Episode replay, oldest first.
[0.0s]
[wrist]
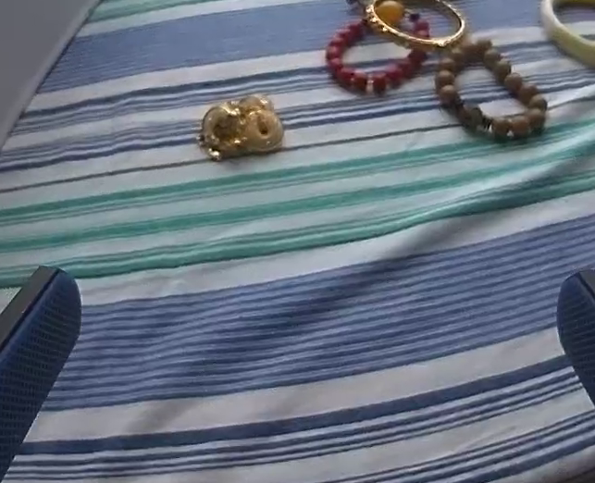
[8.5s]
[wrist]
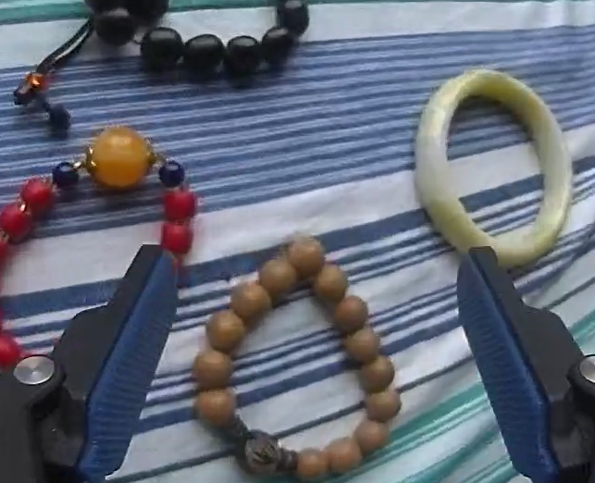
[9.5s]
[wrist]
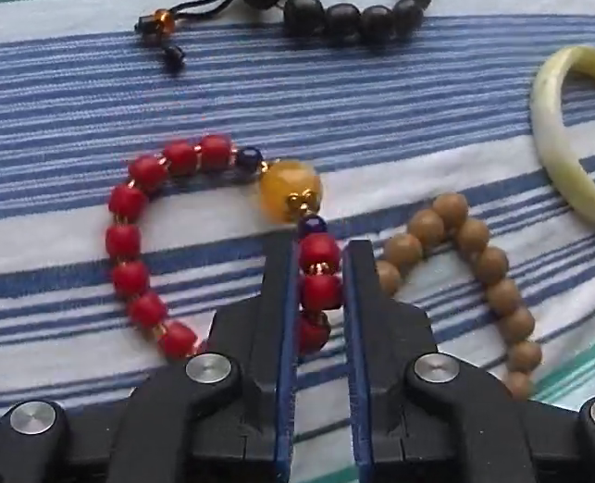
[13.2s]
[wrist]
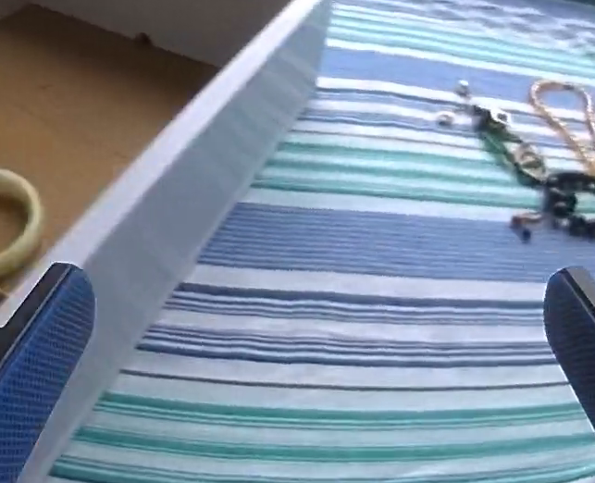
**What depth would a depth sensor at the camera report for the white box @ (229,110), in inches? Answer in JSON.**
{"estimate_in": 11.1}

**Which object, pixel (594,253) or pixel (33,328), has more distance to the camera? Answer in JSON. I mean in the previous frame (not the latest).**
{"estimate": "pixel (594,253)"}

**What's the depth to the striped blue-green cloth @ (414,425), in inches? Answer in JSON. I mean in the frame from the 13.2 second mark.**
{"estimate_in": 11.1}

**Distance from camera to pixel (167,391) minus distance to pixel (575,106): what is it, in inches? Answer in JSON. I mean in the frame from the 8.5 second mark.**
{"estimate_in": -3.3}

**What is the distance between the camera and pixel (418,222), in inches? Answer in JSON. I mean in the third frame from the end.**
{"estimate_in": 8.0}

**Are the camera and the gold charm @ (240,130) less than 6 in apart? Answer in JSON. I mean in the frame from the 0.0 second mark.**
{"estimate": false}

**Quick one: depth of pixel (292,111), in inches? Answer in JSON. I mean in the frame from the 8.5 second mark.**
{"estimate_in": 7.4}

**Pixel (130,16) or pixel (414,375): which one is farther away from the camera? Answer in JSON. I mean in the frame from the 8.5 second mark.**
{"estimate": "pixel (414,375)"}

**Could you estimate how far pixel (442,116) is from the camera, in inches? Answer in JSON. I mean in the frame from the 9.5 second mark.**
{"estimate_in": 7.6}

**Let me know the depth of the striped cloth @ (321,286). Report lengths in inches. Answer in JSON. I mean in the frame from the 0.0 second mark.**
{"estimate_in": 10.4}

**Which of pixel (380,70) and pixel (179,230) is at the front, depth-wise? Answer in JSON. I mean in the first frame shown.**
{"estimate": "pixel (179,230)"}

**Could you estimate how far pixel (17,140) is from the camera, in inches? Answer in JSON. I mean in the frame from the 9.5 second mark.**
{"estimate_in": 5.7}

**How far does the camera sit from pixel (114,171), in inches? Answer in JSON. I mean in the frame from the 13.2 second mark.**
{"estimate_in": 14.4}

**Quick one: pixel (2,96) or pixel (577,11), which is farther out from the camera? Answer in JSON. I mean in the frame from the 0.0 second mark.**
{"estimate": "pixel (577,11)"}

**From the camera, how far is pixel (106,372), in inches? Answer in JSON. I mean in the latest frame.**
{"estimate_in": 10.4}

